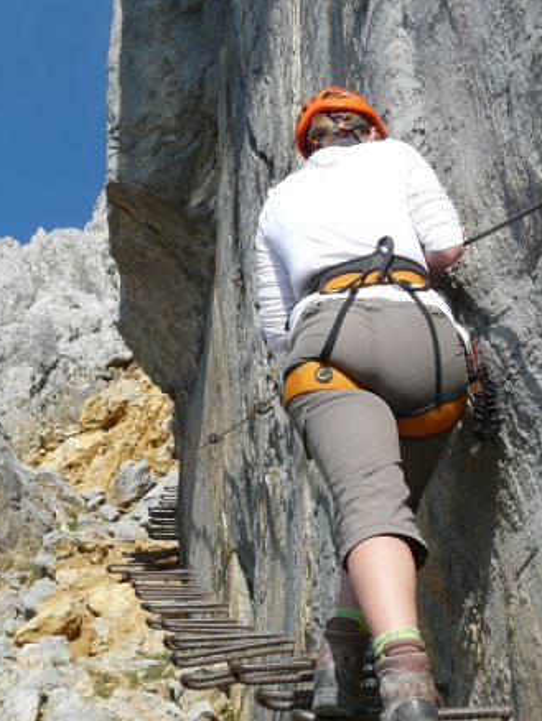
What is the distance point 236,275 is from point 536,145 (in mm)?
5552

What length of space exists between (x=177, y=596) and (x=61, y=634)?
2558 millimetres

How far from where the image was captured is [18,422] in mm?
27013

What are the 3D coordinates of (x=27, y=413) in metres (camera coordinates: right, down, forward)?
(-6.08, 1.33, 27.21)

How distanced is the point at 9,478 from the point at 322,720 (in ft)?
46.0

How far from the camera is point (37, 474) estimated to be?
63.5 ft

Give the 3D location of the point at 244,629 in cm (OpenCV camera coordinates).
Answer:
(-17, 172, 695)

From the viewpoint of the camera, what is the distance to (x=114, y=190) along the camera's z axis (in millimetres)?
10860

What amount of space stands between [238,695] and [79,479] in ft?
47.7

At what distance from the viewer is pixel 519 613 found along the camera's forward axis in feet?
10.3

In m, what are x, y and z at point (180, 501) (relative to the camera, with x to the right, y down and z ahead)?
(-1.13, 1.76, 13.65)

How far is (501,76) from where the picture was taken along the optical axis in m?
3.29

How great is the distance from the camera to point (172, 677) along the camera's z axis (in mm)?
9627

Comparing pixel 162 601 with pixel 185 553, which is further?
pixel 185 553

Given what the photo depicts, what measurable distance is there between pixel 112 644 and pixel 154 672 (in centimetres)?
140

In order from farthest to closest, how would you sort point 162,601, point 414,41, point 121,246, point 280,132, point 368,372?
1. point 121,246
2. point 162,601
3. point 280,132
4. point 414,41
5. point 368,372

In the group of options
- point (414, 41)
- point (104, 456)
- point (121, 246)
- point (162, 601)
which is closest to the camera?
point (414, 41)

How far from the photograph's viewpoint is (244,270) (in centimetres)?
816

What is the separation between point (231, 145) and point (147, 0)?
247cm

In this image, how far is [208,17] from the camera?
10.2m

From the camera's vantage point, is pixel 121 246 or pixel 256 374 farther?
pixel 121 246

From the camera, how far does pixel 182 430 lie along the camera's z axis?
13523 millimetres

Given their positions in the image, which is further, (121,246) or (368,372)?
(121,246)
